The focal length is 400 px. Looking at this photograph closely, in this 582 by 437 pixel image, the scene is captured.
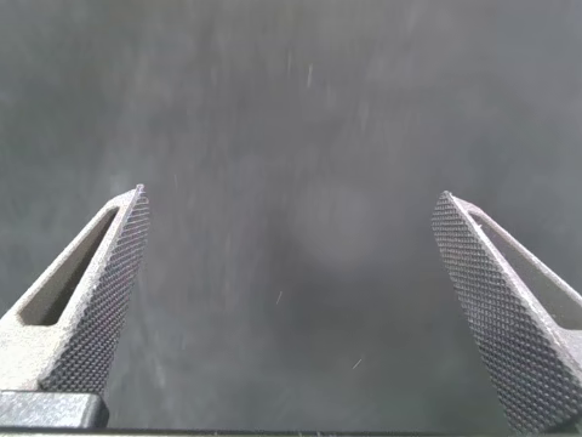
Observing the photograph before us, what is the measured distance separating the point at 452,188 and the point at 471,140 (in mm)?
41

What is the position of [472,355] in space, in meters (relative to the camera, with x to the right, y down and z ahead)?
(0.095, 0.072, 0.214)

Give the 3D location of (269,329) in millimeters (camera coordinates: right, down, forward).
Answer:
(-11, 57, 200)

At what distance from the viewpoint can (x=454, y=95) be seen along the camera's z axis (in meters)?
0.280

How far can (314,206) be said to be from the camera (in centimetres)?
23.0

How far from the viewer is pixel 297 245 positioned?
8.65 inches

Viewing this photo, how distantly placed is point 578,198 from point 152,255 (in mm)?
265

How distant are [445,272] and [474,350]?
4.3 centimetres

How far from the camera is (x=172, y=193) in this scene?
0.219 meters

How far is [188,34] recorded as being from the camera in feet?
0.866

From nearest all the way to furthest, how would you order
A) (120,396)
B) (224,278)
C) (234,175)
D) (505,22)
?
(120,396), (224,278), (234,175), (505,22)

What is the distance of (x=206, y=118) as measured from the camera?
0.789ft

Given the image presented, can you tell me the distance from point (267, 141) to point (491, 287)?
0.548 ft

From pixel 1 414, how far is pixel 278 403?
0.482 feet

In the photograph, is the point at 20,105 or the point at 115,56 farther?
the point at 115,56

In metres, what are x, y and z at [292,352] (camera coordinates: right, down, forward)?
(0.000, 0.067, 0.198)

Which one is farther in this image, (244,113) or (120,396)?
(244,113)

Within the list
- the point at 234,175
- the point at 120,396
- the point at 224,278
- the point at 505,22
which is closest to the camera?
the point at 120,396

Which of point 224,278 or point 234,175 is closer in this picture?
point 224,278

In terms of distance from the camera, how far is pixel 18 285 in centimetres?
18.6

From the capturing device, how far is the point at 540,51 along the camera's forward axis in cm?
31.3

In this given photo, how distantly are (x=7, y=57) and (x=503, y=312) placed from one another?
0.959 ft

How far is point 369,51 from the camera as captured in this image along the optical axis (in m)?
0.284
